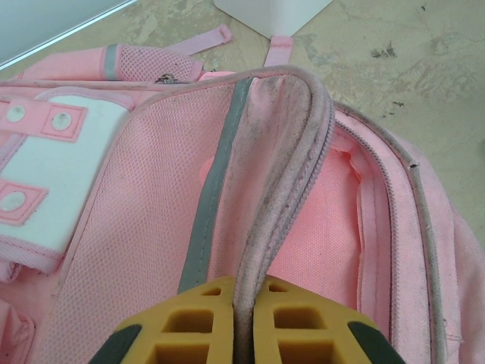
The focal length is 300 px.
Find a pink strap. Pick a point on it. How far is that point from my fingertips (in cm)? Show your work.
Where the fingertips would meet: pixel (245, 292), depth: about 9.3 cm
Pink strap: pixel (282, 45), depth: about 35.5 cm
Forward = object depth - fingertip depth = 35.5 - 9.3 = 26.2 cm
Right of the fingertips: about 4.9 cm
Down from the fingertips: about -19.9 cm
Total distance = sqrt(forward^2 + right^2 + down^2) = sqrt(26.2^2 + 4.9^2 + (-19.9)^2) = 33.3 cm
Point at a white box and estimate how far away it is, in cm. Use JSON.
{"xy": [270, 17], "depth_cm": 33.3}
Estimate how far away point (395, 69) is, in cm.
33.8
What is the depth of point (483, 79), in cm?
32.9
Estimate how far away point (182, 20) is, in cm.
37.8
